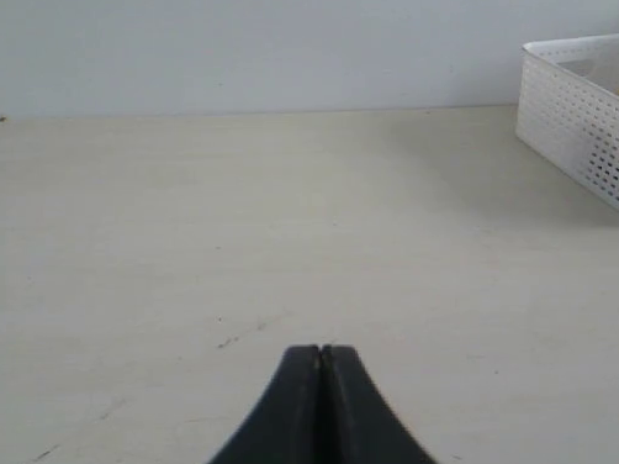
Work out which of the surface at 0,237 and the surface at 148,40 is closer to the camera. the surface at 0,237
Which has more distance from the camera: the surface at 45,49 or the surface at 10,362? the surface at 45,49
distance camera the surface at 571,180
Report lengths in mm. 555 millimetres
